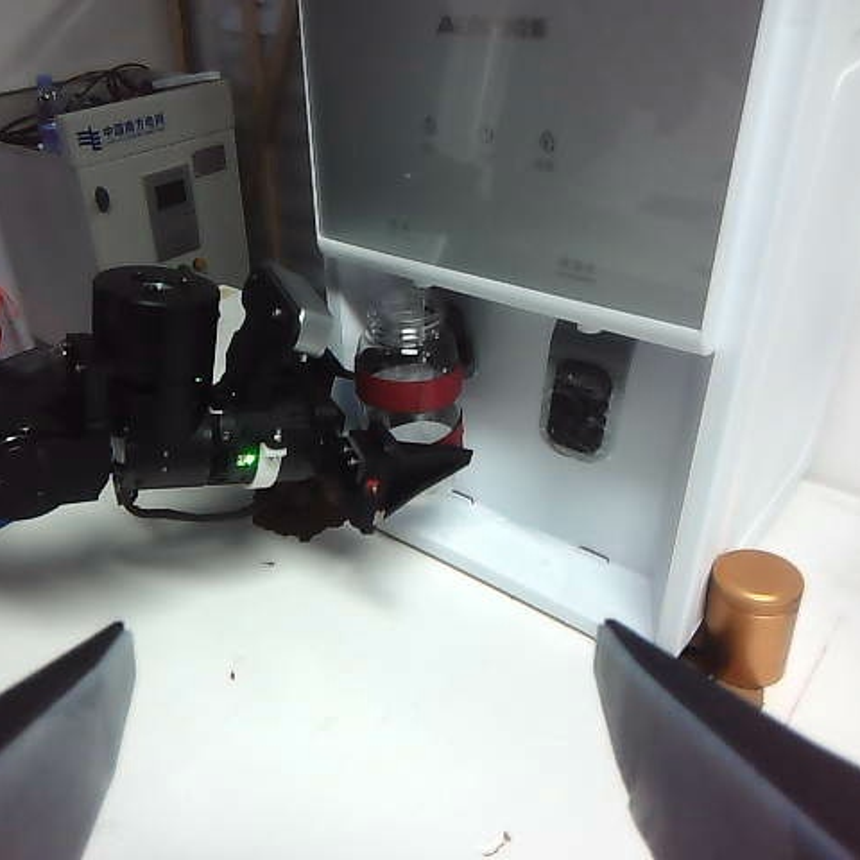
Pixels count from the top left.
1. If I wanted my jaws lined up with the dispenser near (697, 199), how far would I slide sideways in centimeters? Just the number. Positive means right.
14.4
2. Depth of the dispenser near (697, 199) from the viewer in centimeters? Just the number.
33.1
